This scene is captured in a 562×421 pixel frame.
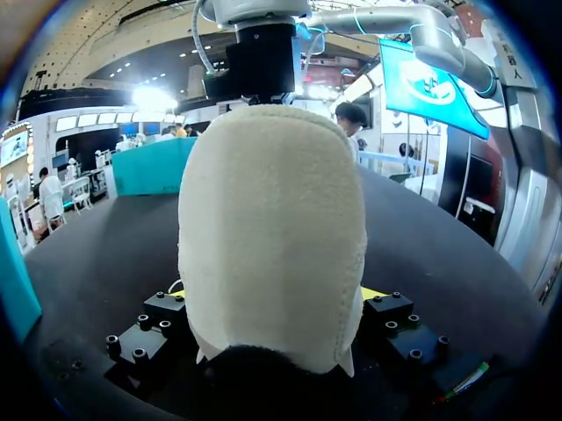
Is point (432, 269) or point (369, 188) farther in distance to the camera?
point (369, 188)

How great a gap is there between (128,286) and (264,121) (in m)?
0.192

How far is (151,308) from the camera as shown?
62 millimetres

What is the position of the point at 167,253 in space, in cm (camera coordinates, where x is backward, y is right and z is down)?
(-18.7, -13.2, 4.6)

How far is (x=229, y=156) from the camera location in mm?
48

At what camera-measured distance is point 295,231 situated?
4.7 centimetres

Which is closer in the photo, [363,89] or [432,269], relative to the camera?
[432,269]

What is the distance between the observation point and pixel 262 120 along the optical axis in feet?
0.154

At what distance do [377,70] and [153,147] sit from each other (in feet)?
18.694

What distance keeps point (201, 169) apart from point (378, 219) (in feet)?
0.980

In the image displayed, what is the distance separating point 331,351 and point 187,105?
7.104 m

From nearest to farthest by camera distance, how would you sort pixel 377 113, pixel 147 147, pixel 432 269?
1. pixel 432 269
2. pixel 147 147
3. pixel 377 113

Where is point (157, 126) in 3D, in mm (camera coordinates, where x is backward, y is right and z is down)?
(-4814, -4160, -3017)

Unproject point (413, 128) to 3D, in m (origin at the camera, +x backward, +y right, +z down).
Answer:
(-2.744, 2.717, -1.759)

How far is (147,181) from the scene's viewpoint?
40.7 centimetres

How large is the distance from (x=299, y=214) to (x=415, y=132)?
13.522ft

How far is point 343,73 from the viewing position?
14.478 feet

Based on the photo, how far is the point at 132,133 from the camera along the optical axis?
4.152 meters

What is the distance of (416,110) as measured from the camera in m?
0.920

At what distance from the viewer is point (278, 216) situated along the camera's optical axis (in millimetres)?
47

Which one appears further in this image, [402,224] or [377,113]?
[377,113]

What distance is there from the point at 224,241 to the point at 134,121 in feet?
22.819

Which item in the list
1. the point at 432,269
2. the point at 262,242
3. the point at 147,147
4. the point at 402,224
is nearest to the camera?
the point at 262,242
